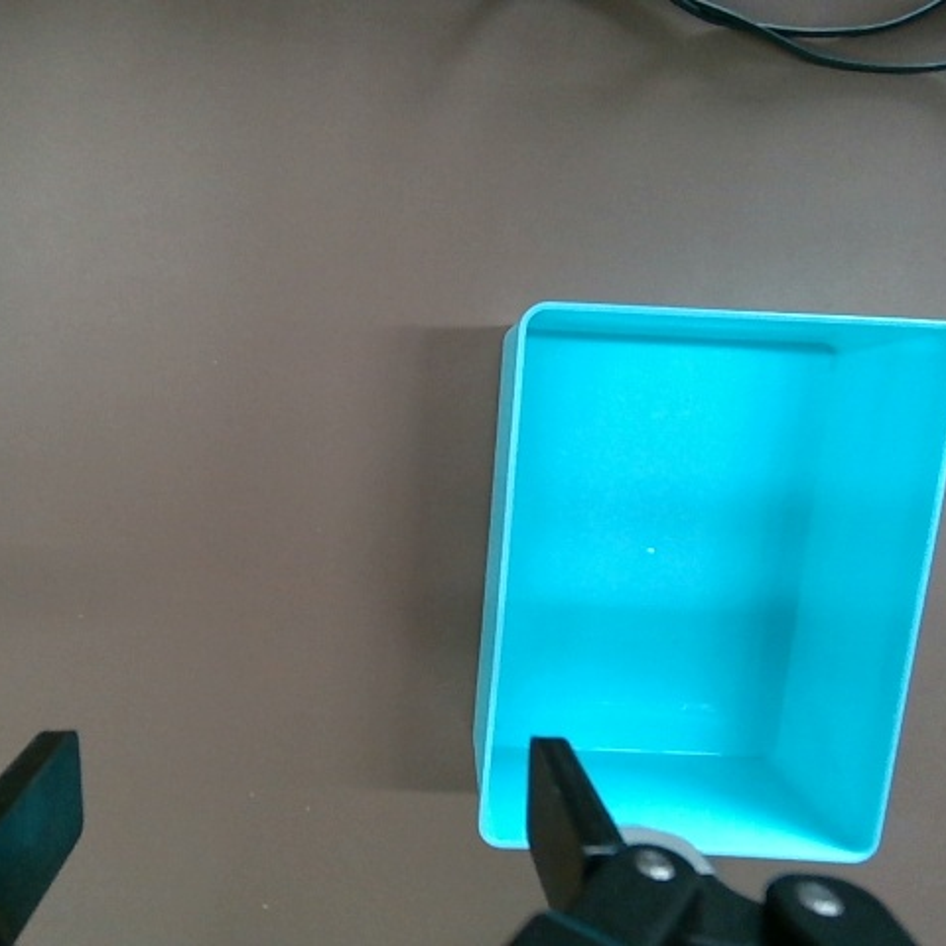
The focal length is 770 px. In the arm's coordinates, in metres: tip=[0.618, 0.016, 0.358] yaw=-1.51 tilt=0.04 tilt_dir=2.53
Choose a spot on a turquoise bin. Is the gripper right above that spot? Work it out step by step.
Turquoise bin: at (718, 487)
Where the gripper would land: (352, 488)
Gap right in the image ≈ 0.248 m
Gap up in the image ≈ -0.003 m
Image right, in the arm's axes = (cos(yaw), sin(yaw)) = (cos(-1.51), sin(-1.51)) = (0.061, -0.998)
Image up, in the arm's axes = (-sin(yaw), cos(yaw)) = (0.998, 0.061)
Move = gap right × image right + gap up × image up = 0.248 × (0.061, -0.998) + (-0.003) × (0.998, 0.061) = (0.012, -0.248) m
Goal = tip + move = (0.618, 0.016) + (0.012, -0.248) = (0.630, -0.232) m
Distance to move = √(0.012² + (-0.248)²) = 0.248 m
Lined up (within 0.02 m)? 0.248 ≥ 0.02, so no
